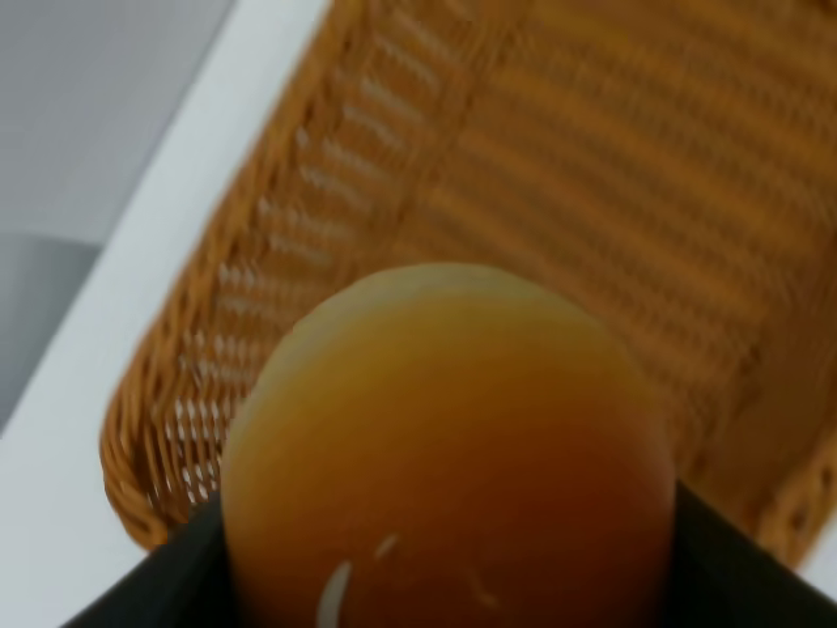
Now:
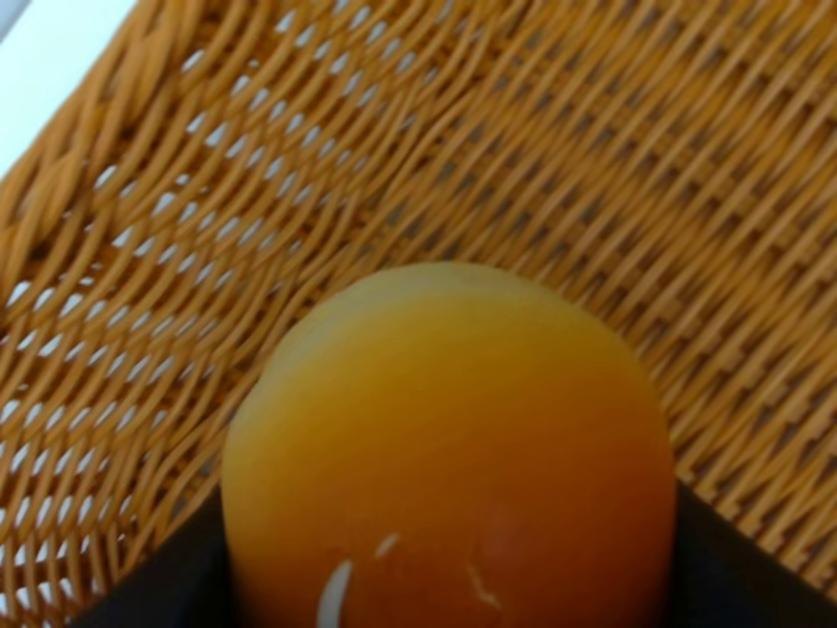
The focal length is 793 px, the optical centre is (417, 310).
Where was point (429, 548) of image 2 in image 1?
moved
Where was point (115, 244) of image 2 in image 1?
[269, 246]
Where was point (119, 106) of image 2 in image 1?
[269, 173]
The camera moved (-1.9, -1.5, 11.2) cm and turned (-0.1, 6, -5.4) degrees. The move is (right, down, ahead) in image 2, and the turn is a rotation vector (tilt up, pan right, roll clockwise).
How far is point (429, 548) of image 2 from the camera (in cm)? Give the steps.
In image 1: it moved, so can't triangulate
Estimated depth ≈ 7.8 cm
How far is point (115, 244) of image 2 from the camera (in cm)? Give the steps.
In image 1: (269, 246)
Lens distortion: small
With the camera's turn undone = (269, 246) rotated by (0.1, -6, 5.4) degrees = (188, 225)
Disparity in x = 188 - 115 = 73 px
Pixels from centre = 188 - 417 = -229 px
Depth = (focal length * move right - pixels from centre * move ahead) / disparity = (793 * (-1.9) - (-229) * 11.2) / 73 = (-1506.7 - (-2564.8)) / 73 = 1058.1 / 73 = 14.5 cm
